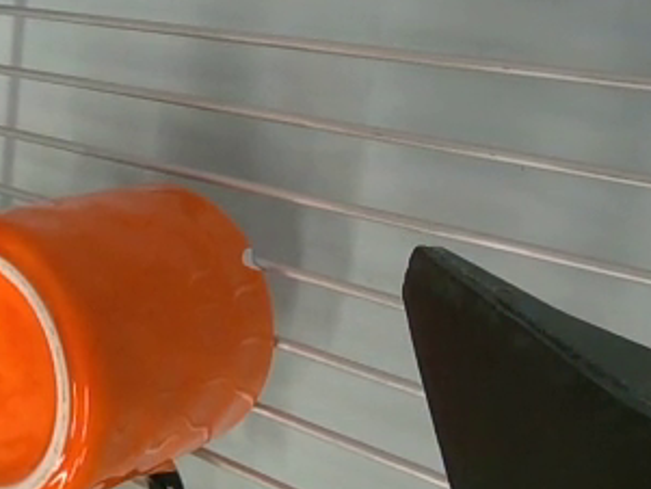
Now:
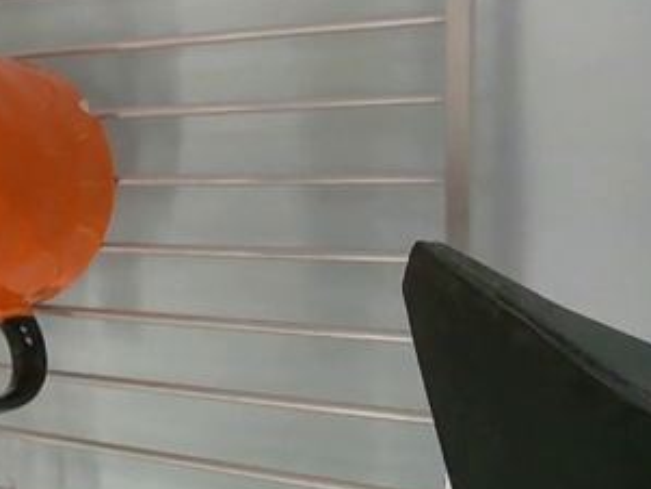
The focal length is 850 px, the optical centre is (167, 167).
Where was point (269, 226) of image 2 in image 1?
hidden
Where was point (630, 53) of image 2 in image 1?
out of view
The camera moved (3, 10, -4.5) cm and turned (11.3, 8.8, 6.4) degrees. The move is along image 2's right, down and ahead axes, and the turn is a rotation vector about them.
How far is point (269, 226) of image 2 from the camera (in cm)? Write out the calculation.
In image 1: hidden, so can't triangulate
Depth by eye ≈ 31.4 cm
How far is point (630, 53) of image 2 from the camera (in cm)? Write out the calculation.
In image 1: out of view, so can't triangulate
Depth by eye ≈ 26.1 cm
